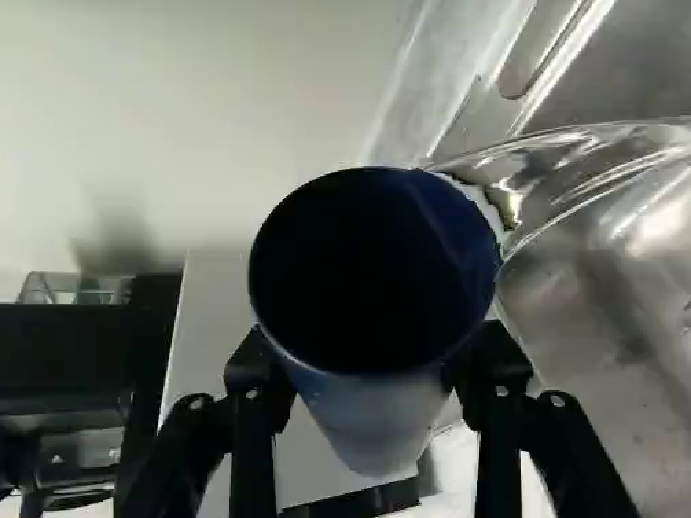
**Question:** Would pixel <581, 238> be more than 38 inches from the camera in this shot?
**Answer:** No.

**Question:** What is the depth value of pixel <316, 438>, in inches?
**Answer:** Roughly 15.8 inches.

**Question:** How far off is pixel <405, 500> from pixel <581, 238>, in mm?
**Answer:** Roughly 394 millimetres.

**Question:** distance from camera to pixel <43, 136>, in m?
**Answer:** Roughly 0.424 metres.

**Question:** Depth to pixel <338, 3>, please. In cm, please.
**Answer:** Roughly 34.7 centimetres.

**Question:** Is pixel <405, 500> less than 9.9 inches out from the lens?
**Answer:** No.

